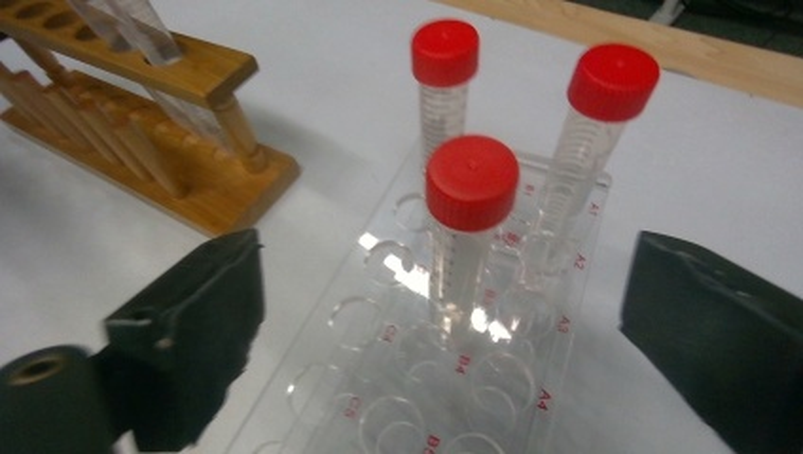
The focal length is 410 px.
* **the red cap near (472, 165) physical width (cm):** 1.9
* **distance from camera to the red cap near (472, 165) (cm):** 9.0
